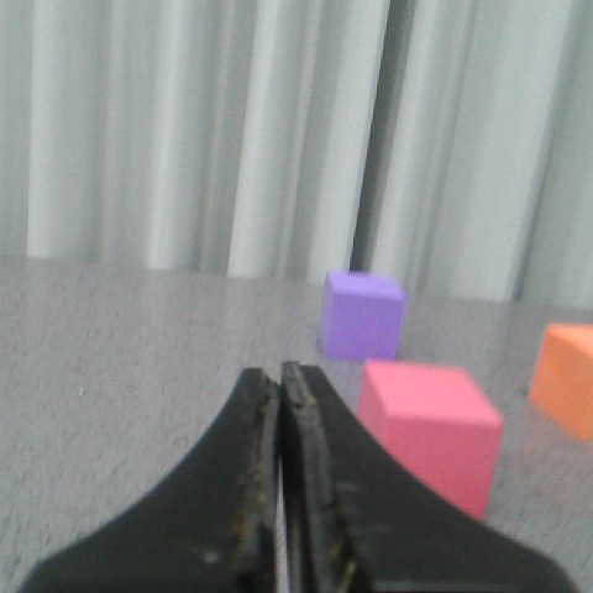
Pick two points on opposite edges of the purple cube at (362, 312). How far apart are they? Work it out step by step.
True span ≈ 7.8 cm
Edges: (357, 359), (367, 275)
Span in the image = sqrt((367 - 357)^2 + (359 - 275)^2) = 85 px
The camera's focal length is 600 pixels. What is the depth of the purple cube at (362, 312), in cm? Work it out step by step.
Distance from the camera = focal length * true span / span in the image = 600 * 7.8 / 85 = 55.1 cm
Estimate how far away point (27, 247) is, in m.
0.711
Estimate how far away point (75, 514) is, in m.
0.292
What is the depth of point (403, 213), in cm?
72.6
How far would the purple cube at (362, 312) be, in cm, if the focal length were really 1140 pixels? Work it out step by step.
Distance from the camera = focal length * true span / span in the image = 1140 * 7.8 / 85 = 104.6 cm
